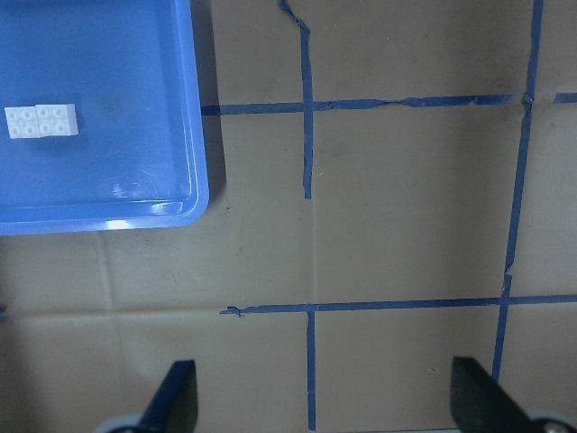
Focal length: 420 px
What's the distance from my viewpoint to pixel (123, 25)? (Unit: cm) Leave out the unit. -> 42.9
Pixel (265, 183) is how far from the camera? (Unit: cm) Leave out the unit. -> 47.4
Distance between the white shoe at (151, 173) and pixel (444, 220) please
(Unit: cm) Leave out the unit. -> No white shoe in this image.
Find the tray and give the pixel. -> (136, 153)
